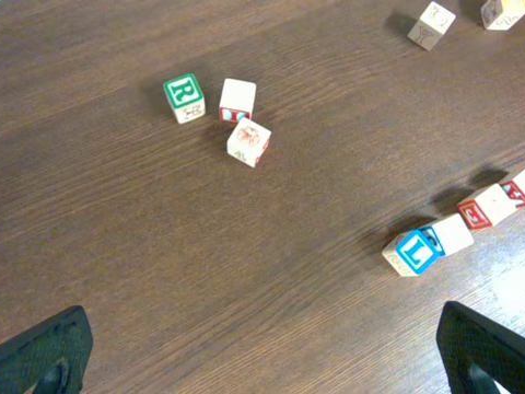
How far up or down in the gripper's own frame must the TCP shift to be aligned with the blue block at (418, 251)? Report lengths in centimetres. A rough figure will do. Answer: Down: 11 cm.
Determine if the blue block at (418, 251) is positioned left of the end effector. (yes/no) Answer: No.
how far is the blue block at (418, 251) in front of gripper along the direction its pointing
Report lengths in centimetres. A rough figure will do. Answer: 19 cm.
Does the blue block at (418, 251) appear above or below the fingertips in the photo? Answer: Above.
